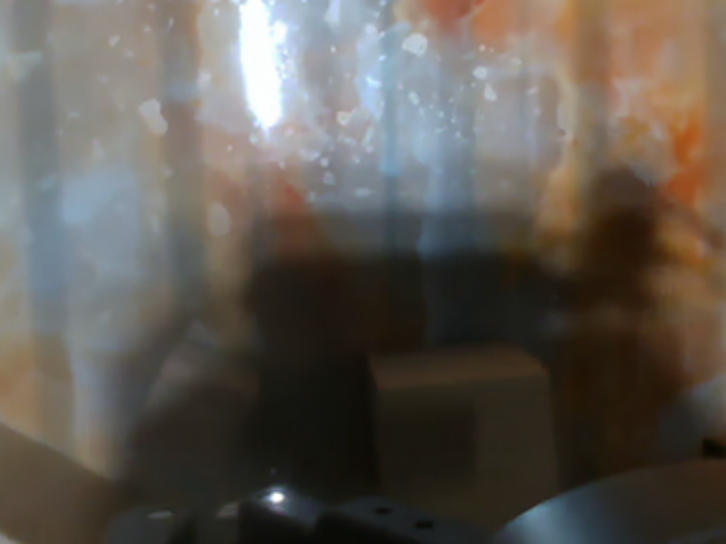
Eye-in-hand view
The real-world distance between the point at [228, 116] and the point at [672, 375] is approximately 7.0 in.
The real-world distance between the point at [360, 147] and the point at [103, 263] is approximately 3.7 in.
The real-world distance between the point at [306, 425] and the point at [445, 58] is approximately 5.2 in.
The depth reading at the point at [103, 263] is 11.4 in.
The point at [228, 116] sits 11.2 in from the camera.
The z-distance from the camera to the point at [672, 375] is 12.2 in.
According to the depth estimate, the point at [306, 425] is 11.9 in from the camera.
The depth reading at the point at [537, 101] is 11.5 in.
